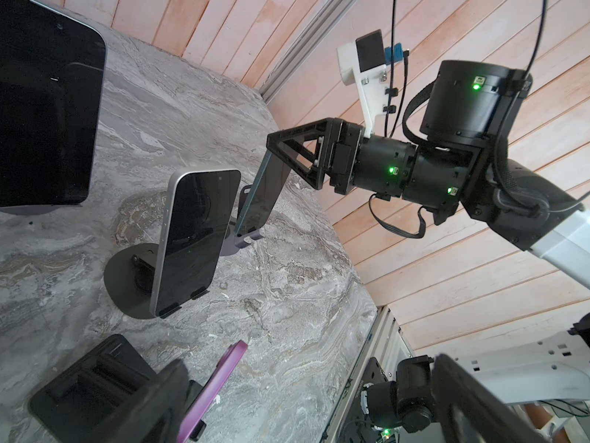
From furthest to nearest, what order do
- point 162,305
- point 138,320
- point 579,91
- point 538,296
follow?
point 538,296 → point 579,91 → point 138,320 → point 162,305

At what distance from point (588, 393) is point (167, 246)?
19.97 inches

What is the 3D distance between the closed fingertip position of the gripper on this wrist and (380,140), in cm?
21.7

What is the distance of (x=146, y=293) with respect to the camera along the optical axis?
0.283 metres

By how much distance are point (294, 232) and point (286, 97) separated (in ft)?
1.361

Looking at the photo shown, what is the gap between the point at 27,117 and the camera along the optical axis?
18.9 centimetres

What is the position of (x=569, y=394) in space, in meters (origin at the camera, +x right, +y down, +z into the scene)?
(0.352, 0.208, 0.290)

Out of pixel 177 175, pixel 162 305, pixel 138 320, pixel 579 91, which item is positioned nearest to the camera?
pixel 177 175

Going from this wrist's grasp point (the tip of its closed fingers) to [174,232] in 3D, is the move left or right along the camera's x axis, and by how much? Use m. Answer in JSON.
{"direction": "left", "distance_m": 0.100}

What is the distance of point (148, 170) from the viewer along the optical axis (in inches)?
14.12

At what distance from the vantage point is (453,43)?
0.541 meters

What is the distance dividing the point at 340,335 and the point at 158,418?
46.6cm

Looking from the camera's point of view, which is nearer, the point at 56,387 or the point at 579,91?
the point at 56,387

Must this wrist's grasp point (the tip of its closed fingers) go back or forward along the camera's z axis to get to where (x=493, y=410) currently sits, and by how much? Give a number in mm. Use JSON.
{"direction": "back", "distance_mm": 33}

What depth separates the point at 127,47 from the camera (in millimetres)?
442

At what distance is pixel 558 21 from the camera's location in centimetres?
45.0

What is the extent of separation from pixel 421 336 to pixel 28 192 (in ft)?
2.693

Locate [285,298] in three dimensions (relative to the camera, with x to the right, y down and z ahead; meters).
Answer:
(-0.014, 0.126, 0.433)

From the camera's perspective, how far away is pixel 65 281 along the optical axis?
242 mm

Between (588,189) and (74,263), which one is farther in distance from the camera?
(588,189)

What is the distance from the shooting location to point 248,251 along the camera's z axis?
0.420 m

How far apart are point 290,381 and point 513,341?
23.87 inches

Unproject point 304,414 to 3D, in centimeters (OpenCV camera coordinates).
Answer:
(1.5, 25.9, 35.1)

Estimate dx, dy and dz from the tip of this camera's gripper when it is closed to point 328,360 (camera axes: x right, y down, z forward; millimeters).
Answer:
(56, 182, 343)

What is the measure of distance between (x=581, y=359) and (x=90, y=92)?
0.583 m

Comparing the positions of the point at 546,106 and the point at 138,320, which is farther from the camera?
the point at 546,106

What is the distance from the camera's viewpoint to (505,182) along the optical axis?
209 millimetres
